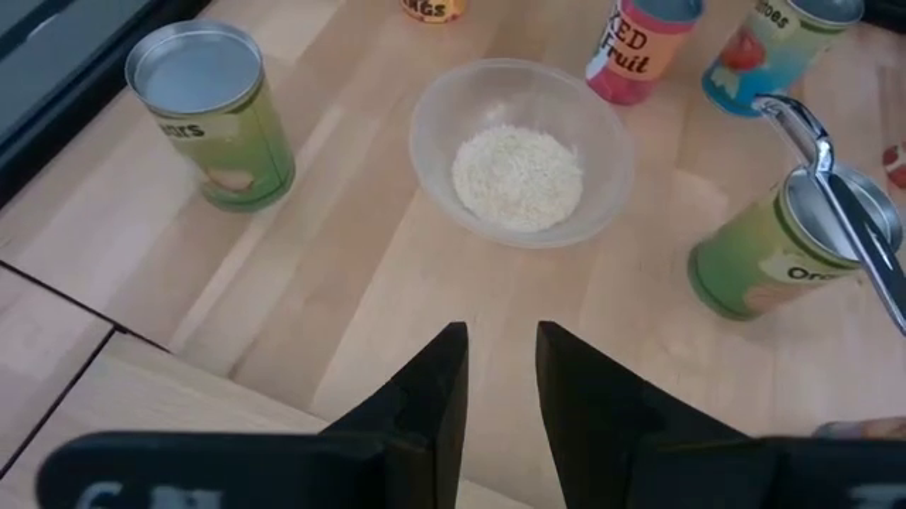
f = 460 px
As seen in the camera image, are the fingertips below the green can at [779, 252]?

Yes.

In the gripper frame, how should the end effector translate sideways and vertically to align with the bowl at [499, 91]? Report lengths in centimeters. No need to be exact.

It's 2 centimeters right and 6 centimeters up in the gripper's frame.

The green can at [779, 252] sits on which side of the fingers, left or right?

It's right for the green can at [779, 252].

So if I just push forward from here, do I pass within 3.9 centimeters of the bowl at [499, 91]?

no

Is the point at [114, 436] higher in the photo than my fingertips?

No.

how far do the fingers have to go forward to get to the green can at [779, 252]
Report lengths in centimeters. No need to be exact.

Around 15 centimeters to go.

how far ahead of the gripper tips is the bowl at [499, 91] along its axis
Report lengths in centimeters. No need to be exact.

About 28 centimeters.

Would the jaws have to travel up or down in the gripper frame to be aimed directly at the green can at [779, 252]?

Move down.

